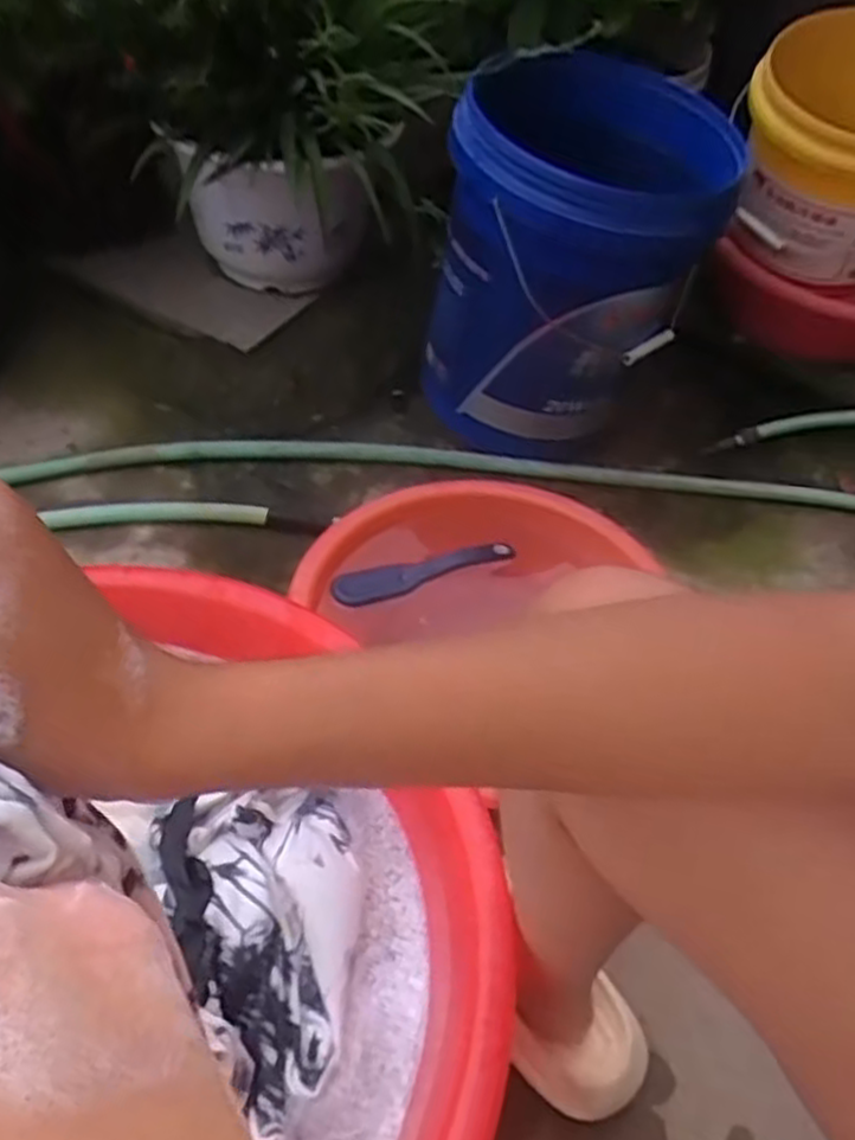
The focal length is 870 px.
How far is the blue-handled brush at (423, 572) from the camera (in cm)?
85.6
